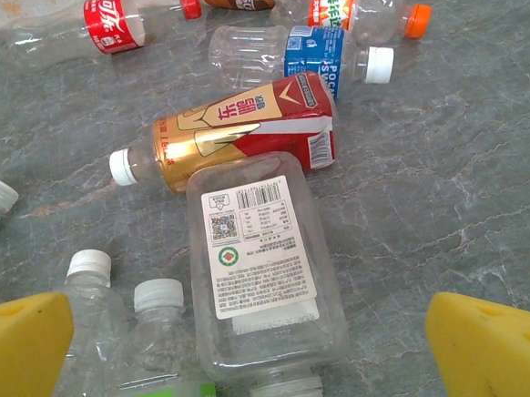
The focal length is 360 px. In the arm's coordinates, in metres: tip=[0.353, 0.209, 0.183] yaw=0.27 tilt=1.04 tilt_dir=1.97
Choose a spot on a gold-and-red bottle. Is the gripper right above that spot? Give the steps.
Gold-and-red bottle: pixel (244, 132)
Spot straight below the gripper: (294, 357)
Offset right in the image ≈ -0.024 m
Offset up in the image ≈ 0.147 m
Image right, in the arm's axes = (cos(yaw), sin(yaw)) = (cos(0.27), sin(0.27)) = (0.964, 0.267)
Image up, in the arm's axes = (-sin(yaw), cos(yaw)) = (-0.267, 0.964)
Move = offset right * image right + offset up * image up = -0.024 * (0.964, 0.267) + 0.147 * (-0.267, 0.964) = (-0.062, 0.135) m
Goal = tip + move = (0.353, 0.209) + (-0.062, 0.135) = (0.291, 0.344) m
Length of the move = sqrt((-0.062)^2 + 0.135^2) = 0.149 m
Lined up (within 0.02 m)? 0.149 >= 0.02, so no
